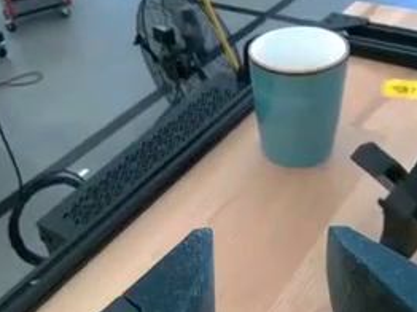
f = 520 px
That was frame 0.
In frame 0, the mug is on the right.
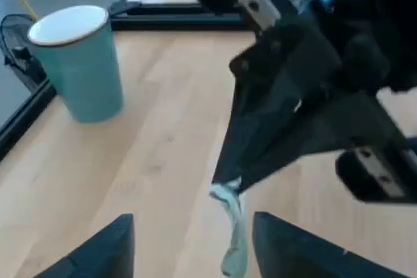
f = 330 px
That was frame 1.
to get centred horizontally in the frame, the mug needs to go right.
